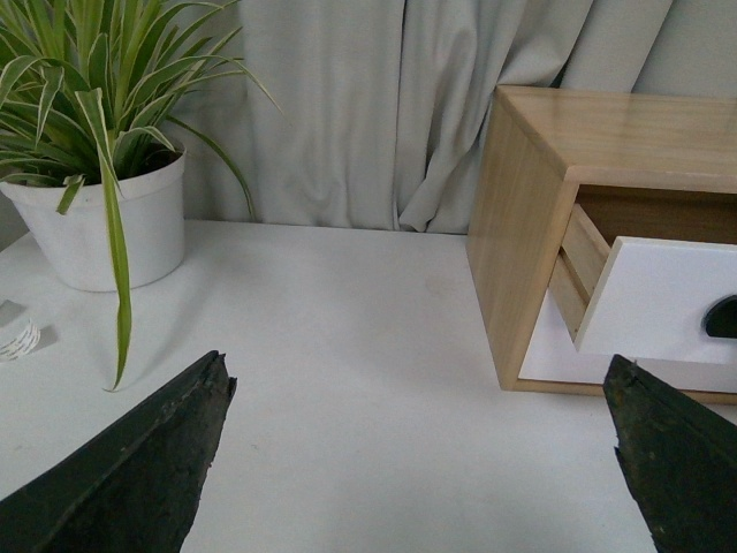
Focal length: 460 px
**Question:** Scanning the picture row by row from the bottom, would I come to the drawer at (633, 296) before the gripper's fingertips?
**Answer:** No.

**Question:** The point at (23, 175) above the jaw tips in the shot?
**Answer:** Yes.

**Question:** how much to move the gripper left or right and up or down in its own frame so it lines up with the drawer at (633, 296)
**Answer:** 5.4 in right, 2.5 in down.

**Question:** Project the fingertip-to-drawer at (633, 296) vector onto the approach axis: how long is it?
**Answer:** Approx. 5.4 in.

